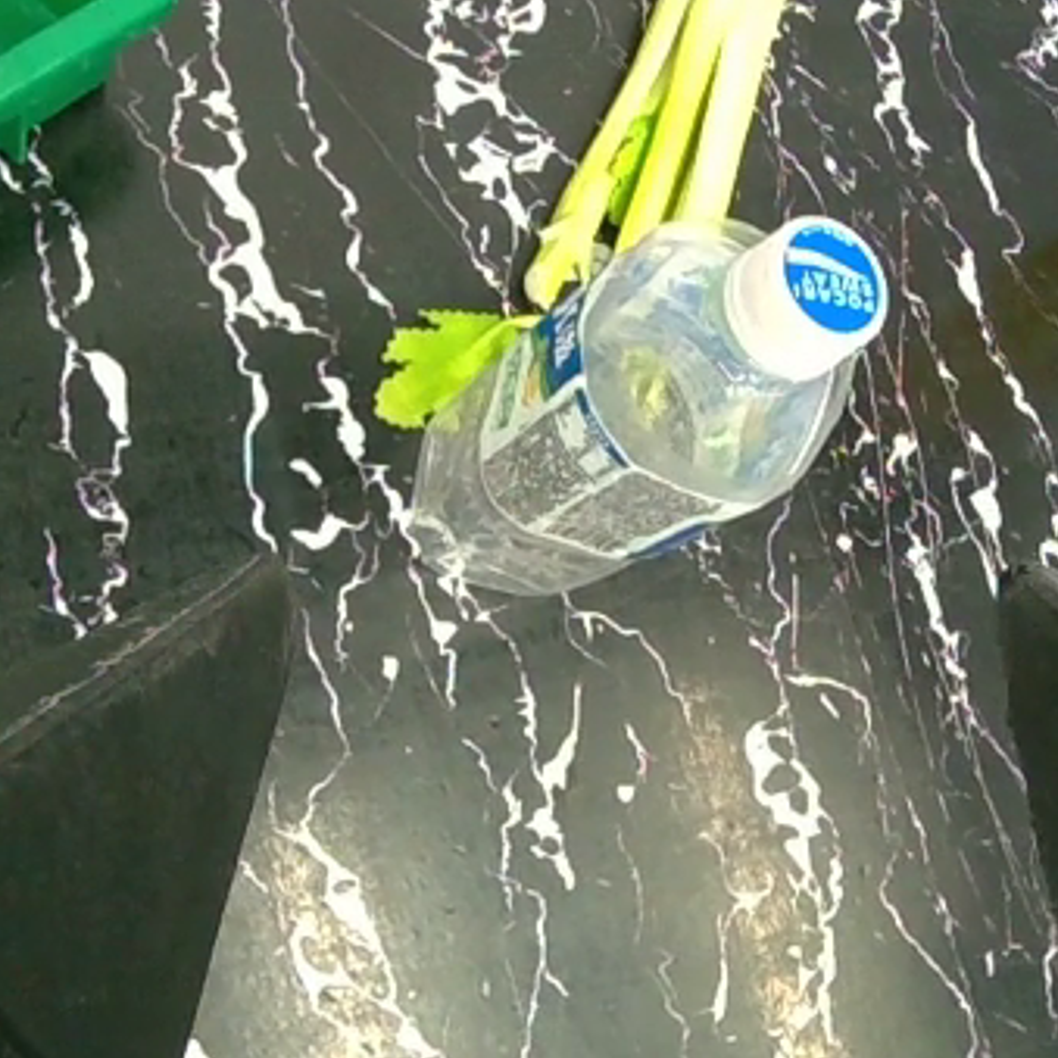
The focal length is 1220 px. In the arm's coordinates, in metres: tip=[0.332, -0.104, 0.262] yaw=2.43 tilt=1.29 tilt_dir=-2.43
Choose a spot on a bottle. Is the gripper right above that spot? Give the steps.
Bottle: pixel (678, 391)
Where the gripper would land: (254, 774)
Error right in the image ≈ 0.050 m
Error up in the image ≈ 0.069 m
Image right, in the arm's axes = (cos(yaw), sin(yaw)) = (cos(2.43), sin(2.43)) = (-0.757, 0.653)
Image up, in the arm's axes = (-sin(yaw), cos(yaw)) = (-0.653, -0.757)
Move = error right · image right + error up · image up = 0.050 · (-0.757, 0.653) + 0.069 · (-0.653, -0.757) = (-0.083, -0.020) m
New position = tip + move = (0.332, -0.104) + (-0.083, -0.020) = (0.249, -0.124) m
Length of the move = √((-0.083)² + (-0.020)²) = 0.085 m
Lined up (within 0.02 m)? 0.085 ≥ 0.02, so no
